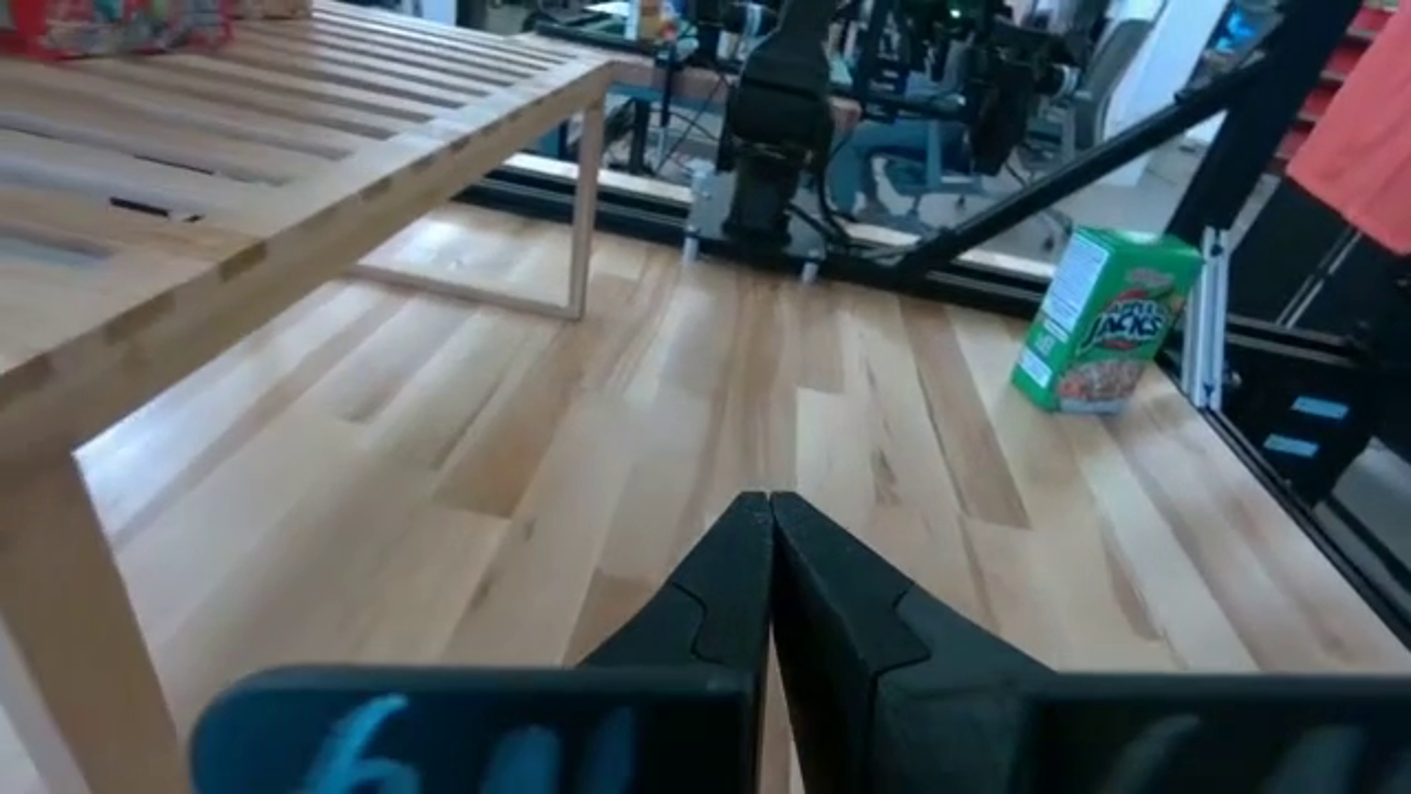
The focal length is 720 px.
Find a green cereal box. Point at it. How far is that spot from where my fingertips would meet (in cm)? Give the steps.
Where the fingertips would meet: at (776, 528), depth ~ 11.0 cm
Green cereal box: at (1125, 276), depth ~ 44.5 cm
Ahead = object depth - fingertip depth = 44.5 - 11.0 = 33.5 cm
Right of the fingertips ~ 25.0 cm
Down from the fingertips ~ -9.8 cm
Total distance = sqrt(ahead**2 + right**2 + down**2) = sqrt(33.5**2 + 25.0**2 + (-9.8)**2) = 42.9 cm
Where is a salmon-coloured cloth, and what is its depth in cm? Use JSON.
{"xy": [1350, 166], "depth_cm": 236.1}
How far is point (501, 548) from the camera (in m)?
0.307
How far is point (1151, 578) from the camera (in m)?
0.362
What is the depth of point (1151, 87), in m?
3.968
